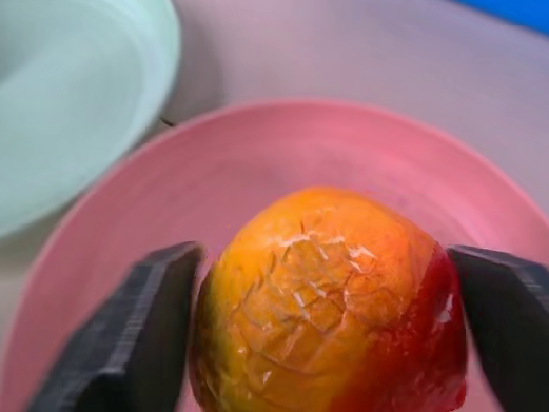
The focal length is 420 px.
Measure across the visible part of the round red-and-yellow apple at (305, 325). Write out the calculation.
Real size ≈ 5.7 cm
Edges: (196, 325), (464, 325)
Size in the image = 464 - 196 = 268 px
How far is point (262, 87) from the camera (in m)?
0.21
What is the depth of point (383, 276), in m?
0.08
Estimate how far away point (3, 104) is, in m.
0.20
